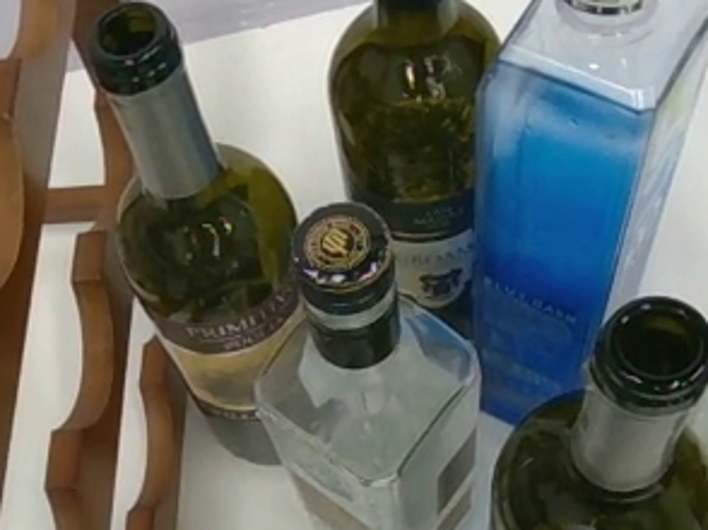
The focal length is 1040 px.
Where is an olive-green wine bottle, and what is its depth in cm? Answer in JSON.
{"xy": [205, 213], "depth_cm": 39.1}
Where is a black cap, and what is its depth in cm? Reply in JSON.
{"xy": [653, 350], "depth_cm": 26.1}
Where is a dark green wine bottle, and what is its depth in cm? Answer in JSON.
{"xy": [603, 466], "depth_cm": 30.2}
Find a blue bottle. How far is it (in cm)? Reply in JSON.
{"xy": [588, 92], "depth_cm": 31.5}
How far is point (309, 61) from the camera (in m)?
0.68
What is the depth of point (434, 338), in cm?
37.2
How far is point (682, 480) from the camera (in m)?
0.33
